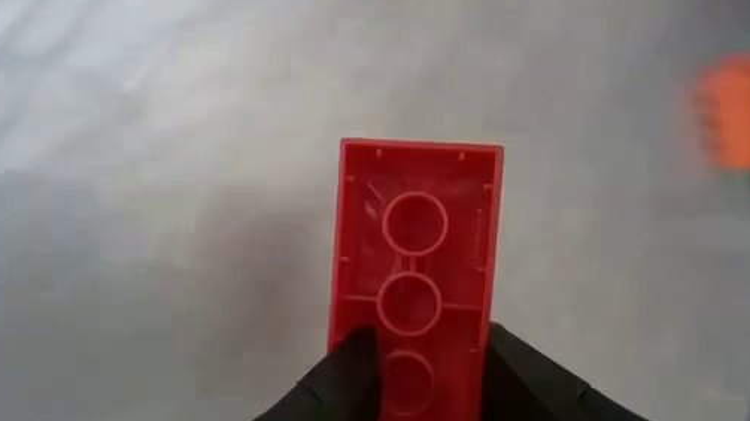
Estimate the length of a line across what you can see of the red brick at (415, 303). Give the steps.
Real span ≈ 3.2 cm
Edge pixels: (332, 298), (490, 308)
Span in pixels = √((490 − 332)² + (308 − 298)²) = 158 px
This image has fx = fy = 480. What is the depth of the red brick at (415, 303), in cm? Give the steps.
Depth = focal length × real span ÷ span in pixels = 480 × 3.2 ÷ 158 = 9.7 cm
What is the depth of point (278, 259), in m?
0.14
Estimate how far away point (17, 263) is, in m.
0.11
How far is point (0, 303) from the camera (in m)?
0.11
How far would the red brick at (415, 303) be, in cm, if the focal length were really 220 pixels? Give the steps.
Depth = focal length × real span ÷ span in pixels = 220 × 3.2 ÷ 158 = 4.5 cm
